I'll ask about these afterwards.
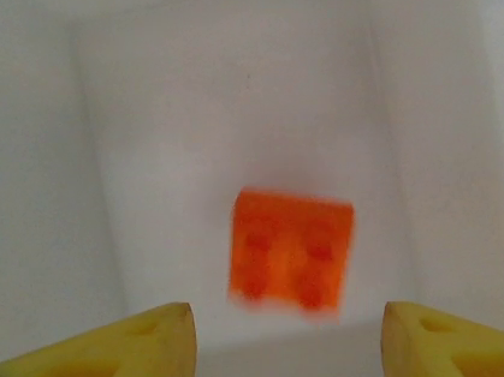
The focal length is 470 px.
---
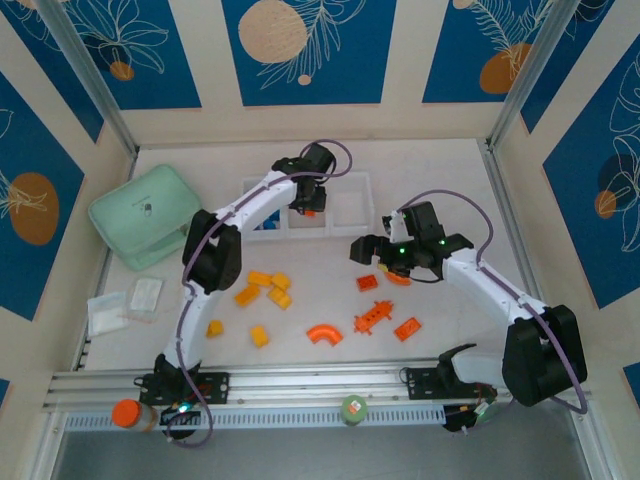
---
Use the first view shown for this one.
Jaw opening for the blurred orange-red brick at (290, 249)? Roughly 0.03 meters.
